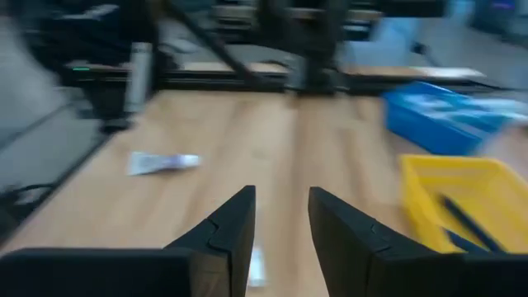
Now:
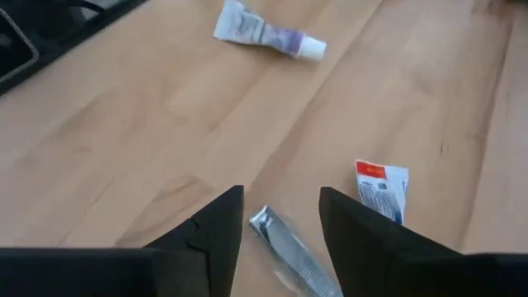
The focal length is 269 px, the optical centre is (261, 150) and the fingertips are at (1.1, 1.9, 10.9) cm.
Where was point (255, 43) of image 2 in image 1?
[156, 169]
